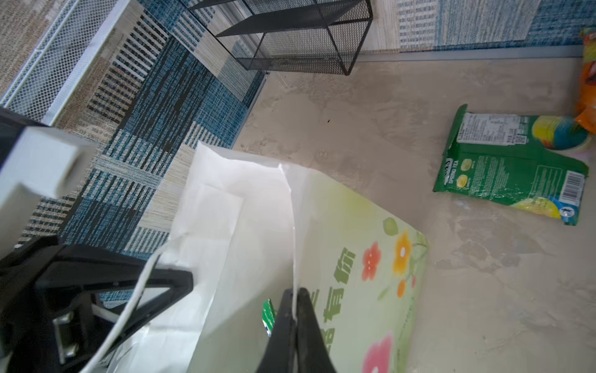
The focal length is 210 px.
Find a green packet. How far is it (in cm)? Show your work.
Position in the image: (509, 171)
Endpoints: (505, 204), (527, 115)
Apparent size = sqrt((527 - 505)**2 + (204 - 115)**2) = 92 px
Actual size ~ 12.1 cm
Depth = focal length * actual size / apparent size = 210 * 12.1 / 92 = 27.6 cm
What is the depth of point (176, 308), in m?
0.167
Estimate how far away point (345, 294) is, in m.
0.133
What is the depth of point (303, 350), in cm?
6.3
